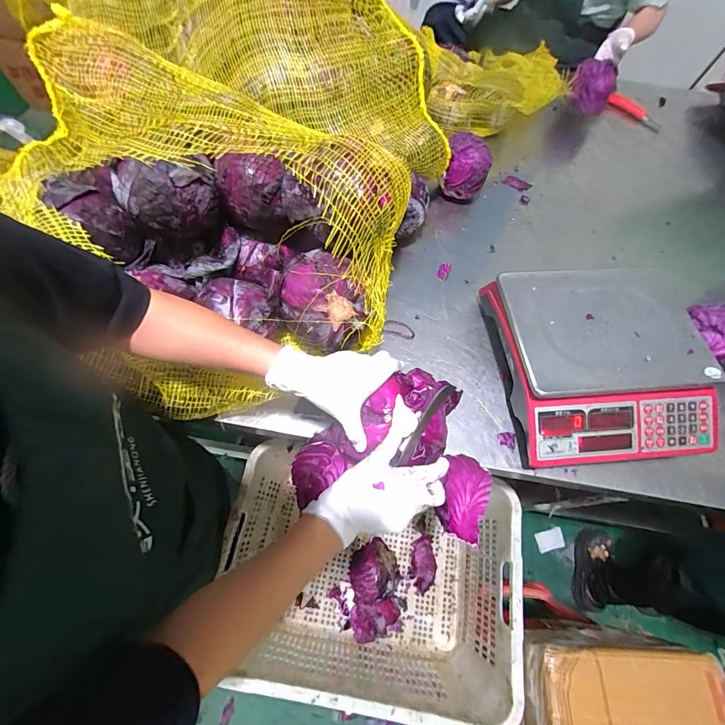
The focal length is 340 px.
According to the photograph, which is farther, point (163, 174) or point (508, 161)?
point (508, 161)

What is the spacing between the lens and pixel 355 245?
1.511ft

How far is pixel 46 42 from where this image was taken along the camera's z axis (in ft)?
1.65

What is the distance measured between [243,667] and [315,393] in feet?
1.86

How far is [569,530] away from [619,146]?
1.22m

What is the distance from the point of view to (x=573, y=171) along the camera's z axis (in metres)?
0.89

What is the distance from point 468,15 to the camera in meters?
1.06

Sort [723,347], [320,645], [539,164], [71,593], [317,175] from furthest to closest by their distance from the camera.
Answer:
[539,164], [320,645], [723,347], [317,175], [71,593]

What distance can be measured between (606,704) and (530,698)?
0.11m

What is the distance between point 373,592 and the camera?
0.83 m

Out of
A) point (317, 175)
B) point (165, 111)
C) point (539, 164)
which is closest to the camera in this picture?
point (317, 175)

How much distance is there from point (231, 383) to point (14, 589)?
29.1 centimetres

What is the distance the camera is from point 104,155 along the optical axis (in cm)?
46.6

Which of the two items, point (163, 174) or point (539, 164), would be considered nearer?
point (163, 174)

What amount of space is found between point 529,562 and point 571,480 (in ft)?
2.58

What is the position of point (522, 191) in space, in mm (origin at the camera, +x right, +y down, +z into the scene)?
(387, -414, 823)

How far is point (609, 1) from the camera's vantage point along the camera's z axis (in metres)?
1.01

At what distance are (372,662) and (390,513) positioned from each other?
607 mm

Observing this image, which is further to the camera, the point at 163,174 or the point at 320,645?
the point at 320,645

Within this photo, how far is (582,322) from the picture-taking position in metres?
0.53

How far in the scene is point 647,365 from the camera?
0.49m

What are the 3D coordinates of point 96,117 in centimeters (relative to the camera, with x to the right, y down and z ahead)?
(-38.5, -35.6, 50.5)

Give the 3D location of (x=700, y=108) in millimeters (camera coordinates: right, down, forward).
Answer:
(1063, -799, 1058)
